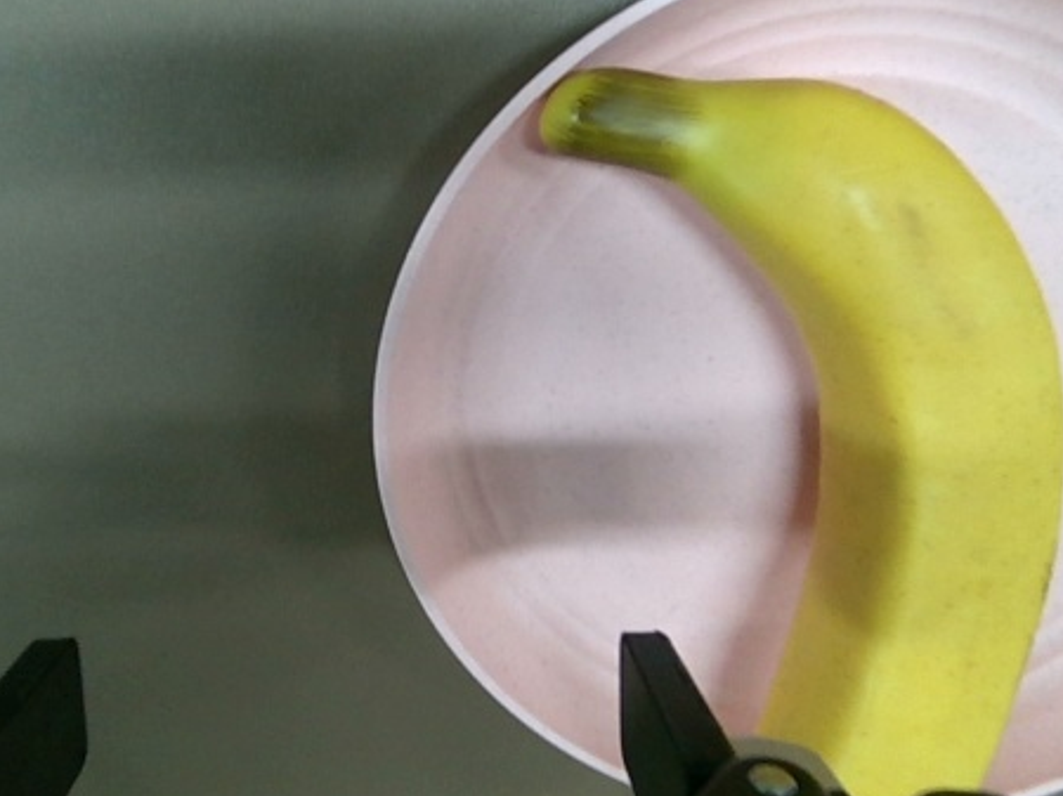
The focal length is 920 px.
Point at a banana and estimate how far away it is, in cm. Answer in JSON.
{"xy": [896, 268], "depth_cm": 15.8}
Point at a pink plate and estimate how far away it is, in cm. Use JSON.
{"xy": [598, 400], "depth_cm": 21.0}
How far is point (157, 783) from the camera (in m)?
0.268
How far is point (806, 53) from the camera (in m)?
0.180
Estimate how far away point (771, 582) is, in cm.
21.8
